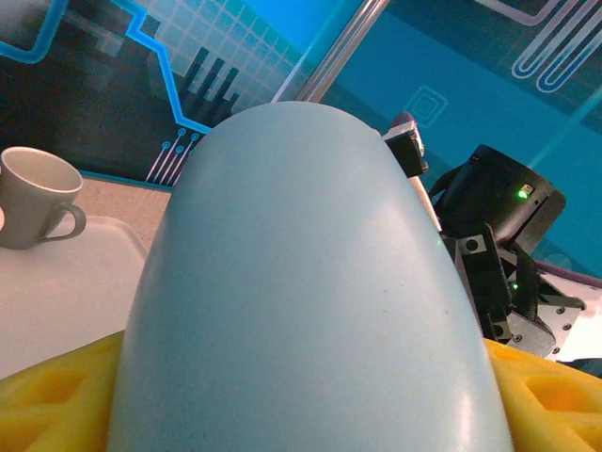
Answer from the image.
Query: Measure how much further back the point at (557, 263) is relative to the point at (489, 288). No need to be exact.
Result: approx. 47cm
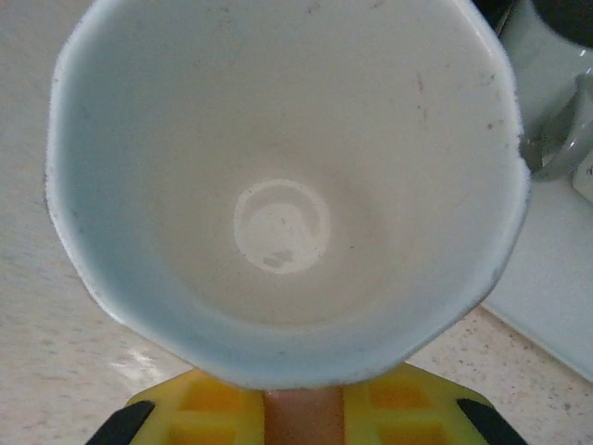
Query: Measure how much further back the point at (200, 177) is relative to the point at (235, 39). No need to be exact.
Result: approx. 3cm
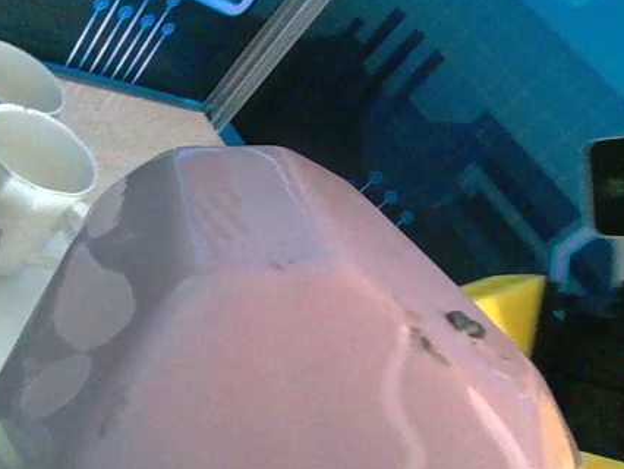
Query: Measure how much further back the point at (289, 56) is relative to the point at (10, 214). No need to be exact.
Result: approx. 54cm
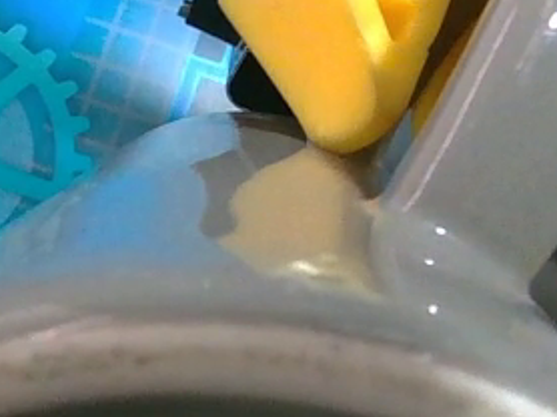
Query: Measure how much further back the point at (127, 51) is relative to the point at (499, 123). No need to be exact.
Result: approx. 65cm
